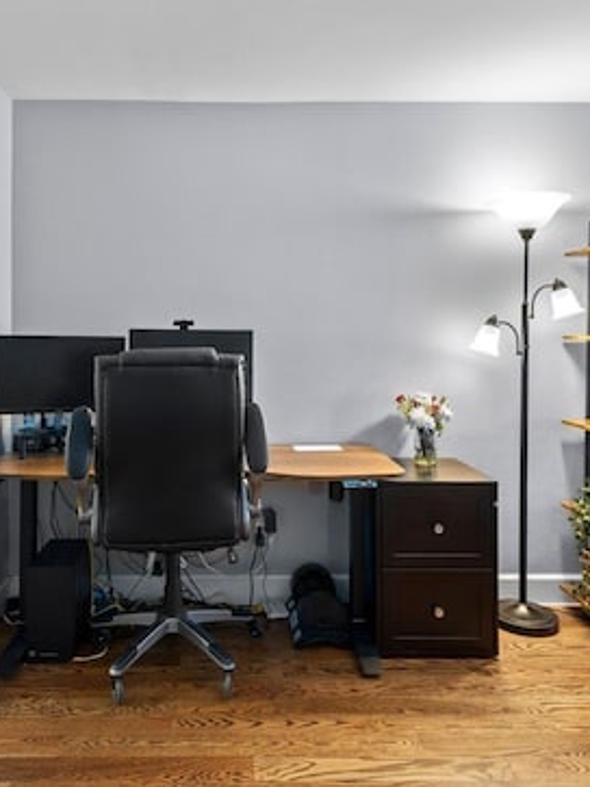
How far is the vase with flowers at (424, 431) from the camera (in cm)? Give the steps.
Endpoints: (405, 394), (430, 470)
True size ≈ 36.4 cm
Size in the image = √((430 − 405)² + (470 − 394)²) = 80 px
Focal length ≈ 680 px
Distance = focal length × true size / size in the image = 680 × 36.4 / 80 = 309.4 cm
